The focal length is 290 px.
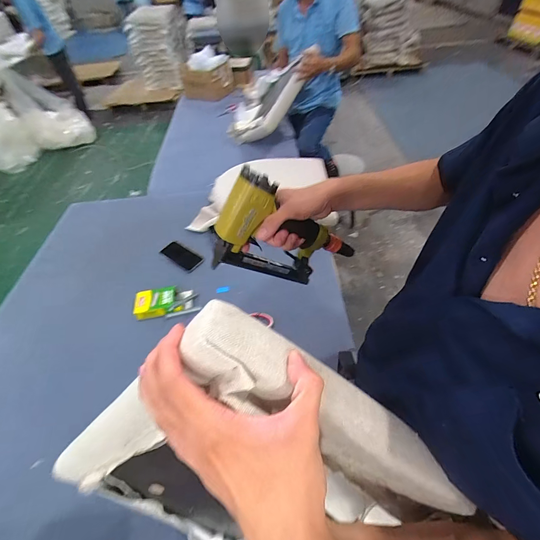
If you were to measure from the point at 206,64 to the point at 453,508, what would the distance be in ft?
7.404

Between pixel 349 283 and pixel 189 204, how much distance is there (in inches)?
41.71

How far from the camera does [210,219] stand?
43.14 inches

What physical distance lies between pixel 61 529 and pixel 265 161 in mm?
1314

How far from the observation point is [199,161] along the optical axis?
170.0 centimetres

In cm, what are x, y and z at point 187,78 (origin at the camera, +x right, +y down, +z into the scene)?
(-57.2, -133.1, 203.3)

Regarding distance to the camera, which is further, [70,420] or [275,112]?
[275,112]

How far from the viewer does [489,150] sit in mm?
287

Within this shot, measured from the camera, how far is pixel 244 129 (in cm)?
144.8

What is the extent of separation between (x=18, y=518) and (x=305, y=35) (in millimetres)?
1837

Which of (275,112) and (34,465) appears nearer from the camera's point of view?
(34,465)

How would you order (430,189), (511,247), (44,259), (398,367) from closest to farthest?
(511,247) < (398,367) < (430,189) < (44,259)

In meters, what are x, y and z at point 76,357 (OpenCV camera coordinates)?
(-0.530, 0.240, 0.813)

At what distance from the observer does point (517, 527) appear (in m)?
0.207

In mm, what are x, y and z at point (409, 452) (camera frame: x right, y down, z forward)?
(120, 156, 253)

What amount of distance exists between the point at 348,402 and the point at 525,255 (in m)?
0.170

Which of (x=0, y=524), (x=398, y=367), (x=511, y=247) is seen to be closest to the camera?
(x=511, y=247)

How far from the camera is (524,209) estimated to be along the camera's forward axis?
0.211m

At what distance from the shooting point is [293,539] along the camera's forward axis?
0.170 meters

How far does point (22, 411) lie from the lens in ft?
2.333

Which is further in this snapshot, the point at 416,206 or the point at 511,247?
the point at 416,206

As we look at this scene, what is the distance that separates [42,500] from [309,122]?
5.679 feet

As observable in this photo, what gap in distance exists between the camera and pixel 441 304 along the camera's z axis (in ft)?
0.889
